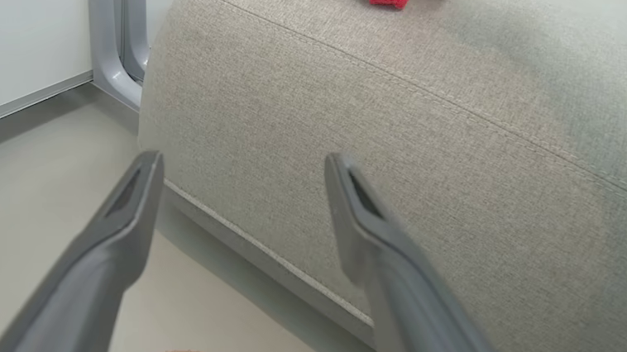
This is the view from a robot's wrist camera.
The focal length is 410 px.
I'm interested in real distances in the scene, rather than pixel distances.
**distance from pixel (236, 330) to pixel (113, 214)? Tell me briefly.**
It comes to 42.8 cm.

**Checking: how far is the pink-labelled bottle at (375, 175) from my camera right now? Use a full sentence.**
This image doesn't seem to have a pink-labelled bottle in it.

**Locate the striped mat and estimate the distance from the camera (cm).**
I can't see the striped mat here.

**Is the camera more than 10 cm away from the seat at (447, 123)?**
Yes

